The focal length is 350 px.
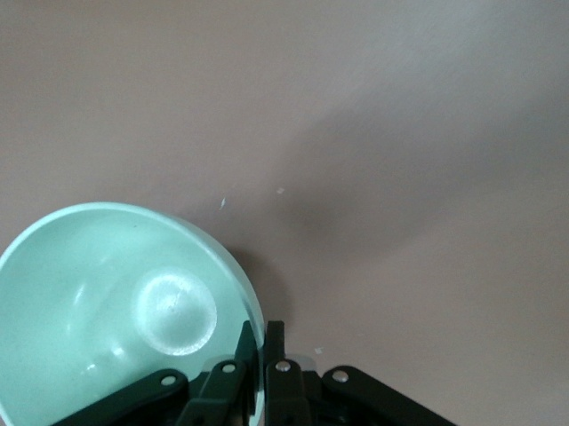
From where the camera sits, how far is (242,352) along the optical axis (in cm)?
12.9

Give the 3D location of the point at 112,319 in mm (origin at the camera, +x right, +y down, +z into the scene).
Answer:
(-99, 60, 193)

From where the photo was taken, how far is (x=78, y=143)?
0.35 metres

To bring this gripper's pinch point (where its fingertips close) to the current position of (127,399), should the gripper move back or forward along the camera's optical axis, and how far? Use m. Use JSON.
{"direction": "back", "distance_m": 0.064}

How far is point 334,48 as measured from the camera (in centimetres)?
30.1

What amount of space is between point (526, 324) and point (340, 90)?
28.9 cm

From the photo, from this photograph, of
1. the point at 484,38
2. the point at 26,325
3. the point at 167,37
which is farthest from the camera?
the point at 167,37

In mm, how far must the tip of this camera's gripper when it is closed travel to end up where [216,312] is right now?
46

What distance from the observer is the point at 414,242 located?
331 mm

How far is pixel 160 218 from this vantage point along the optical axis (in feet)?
0.48

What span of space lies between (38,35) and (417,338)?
19.12 inches

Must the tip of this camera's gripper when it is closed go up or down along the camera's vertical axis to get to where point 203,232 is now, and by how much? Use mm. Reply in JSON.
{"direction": "up", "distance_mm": 51}

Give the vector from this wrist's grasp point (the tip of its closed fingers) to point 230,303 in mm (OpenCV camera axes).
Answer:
(-20, -10, 28)

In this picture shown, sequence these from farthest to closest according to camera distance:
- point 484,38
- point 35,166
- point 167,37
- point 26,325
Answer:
point 35,166
point 167,37
point 484,38
point 26,325

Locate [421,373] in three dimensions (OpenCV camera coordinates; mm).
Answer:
(143, 169, 362)

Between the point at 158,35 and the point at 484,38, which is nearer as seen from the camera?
the point at 484,38

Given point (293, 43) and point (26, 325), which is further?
point (293, 43)

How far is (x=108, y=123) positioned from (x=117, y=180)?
5.8 cm

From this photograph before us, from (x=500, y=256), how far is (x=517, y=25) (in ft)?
0.66

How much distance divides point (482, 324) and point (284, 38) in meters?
0.33

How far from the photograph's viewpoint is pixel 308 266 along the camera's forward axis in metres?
0.35

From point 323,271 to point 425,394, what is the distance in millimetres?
177

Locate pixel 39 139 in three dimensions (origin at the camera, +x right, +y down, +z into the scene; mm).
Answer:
(-260, -79, 359)

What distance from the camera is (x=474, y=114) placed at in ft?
0.98

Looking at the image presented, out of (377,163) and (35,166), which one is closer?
(377,163)

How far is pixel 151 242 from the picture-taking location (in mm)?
183

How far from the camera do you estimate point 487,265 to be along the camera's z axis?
0.33m
